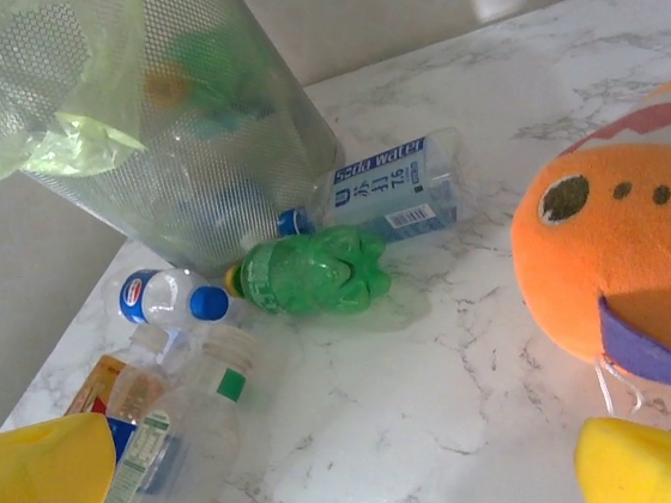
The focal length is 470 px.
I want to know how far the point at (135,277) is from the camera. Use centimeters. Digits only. 45.8
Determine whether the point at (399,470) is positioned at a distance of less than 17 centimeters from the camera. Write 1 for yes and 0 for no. 0
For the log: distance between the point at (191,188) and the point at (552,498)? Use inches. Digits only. 12.0
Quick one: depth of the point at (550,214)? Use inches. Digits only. 7.6
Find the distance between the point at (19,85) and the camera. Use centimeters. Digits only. 27.7
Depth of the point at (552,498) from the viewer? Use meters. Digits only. 0.211
